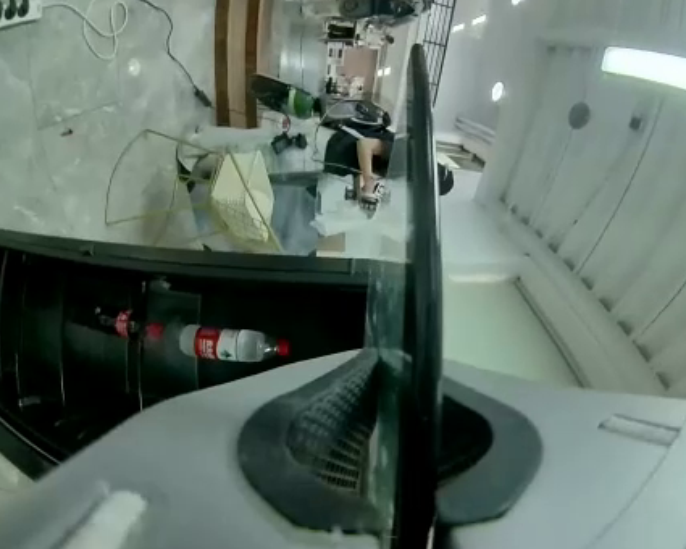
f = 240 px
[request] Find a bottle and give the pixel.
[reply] (226, 344)
